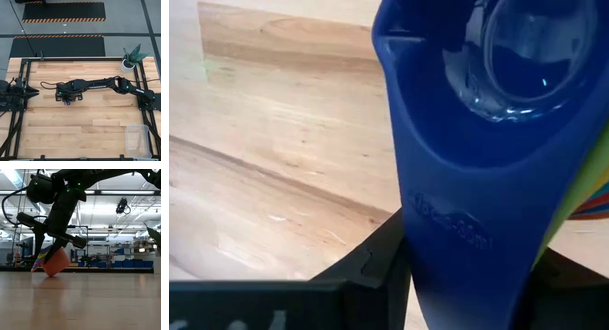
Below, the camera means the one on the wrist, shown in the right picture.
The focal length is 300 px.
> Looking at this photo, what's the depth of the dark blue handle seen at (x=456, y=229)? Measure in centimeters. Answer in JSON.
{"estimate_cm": 6.8}
